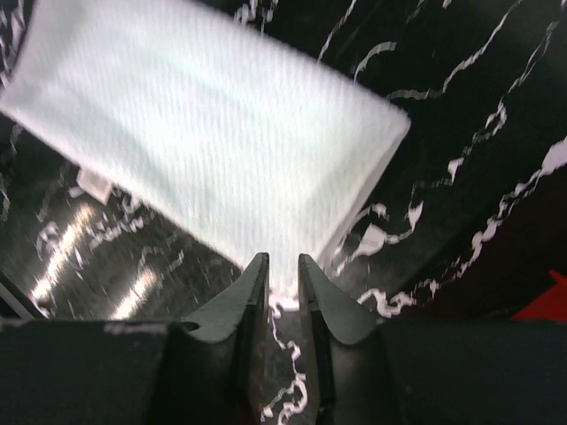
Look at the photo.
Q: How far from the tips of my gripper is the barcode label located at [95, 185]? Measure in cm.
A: 19.3 cm.
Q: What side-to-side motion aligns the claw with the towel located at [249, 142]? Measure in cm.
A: 2.1 cm to the left.
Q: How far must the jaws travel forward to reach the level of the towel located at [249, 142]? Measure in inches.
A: About 3.5 in.
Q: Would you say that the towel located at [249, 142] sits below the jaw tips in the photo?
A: No.
